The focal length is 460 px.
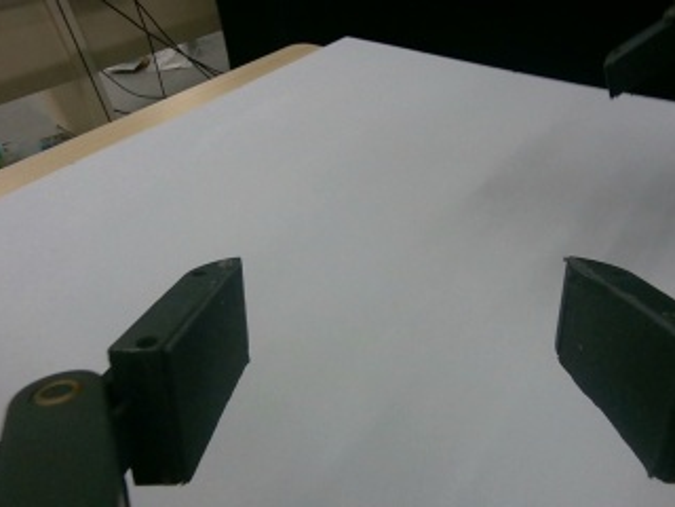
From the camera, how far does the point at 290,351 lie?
9.92 inches

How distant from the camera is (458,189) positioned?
0.350 m

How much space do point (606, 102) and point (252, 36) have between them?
3.815 ft

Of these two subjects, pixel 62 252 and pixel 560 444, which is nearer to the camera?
pixel 560 444

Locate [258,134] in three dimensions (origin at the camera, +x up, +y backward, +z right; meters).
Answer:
(0.114, -0.440, -0.075)

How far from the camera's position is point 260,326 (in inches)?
10.53

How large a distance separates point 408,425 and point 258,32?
1.380m

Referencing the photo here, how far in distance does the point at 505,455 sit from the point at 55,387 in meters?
0.192

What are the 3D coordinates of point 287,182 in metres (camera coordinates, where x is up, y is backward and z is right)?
(0.058, -0.375, -0.040)

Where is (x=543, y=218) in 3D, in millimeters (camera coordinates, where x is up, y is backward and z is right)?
(25, -316, 147)

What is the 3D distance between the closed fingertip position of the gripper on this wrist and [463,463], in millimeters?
130

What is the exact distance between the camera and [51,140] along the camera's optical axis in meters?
1.763

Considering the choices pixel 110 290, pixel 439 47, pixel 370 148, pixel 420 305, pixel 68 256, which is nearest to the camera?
pixel 420 305

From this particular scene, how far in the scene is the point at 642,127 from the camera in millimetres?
392

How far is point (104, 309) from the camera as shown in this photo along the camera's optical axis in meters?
0.286

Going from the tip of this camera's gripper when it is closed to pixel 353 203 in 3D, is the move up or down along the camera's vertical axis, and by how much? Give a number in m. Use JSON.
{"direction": "up", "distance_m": 0.044}

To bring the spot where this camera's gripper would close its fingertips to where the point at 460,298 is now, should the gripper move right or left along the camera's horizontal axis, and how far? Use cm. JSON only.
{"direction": "right", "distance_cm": 5.7}

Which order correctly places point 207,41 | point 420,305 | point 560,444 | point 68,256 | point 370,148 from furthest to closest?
point 207,41 → point 370,148 → point 68,256 → point 420,305 → point 560,444

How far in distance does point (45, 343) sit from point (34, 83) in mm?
1430

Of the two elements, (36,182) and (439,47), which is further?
(439,47)

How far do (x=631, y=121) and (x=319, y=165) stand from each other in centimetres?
29.0

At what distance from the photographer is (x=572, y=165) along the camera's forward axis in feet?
1.179

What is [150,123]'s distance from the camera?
0.512 meters

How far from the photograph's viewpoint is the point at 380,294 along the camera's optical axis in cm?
27.7

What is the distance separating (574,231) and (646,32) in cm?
12.7

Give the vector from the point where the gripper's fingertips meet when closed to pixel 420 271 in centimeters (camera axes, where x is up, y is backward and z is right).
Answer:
(-0.5, -17.8, 3.6)

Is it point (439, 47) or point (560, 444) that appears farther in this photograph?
point (439, 47)
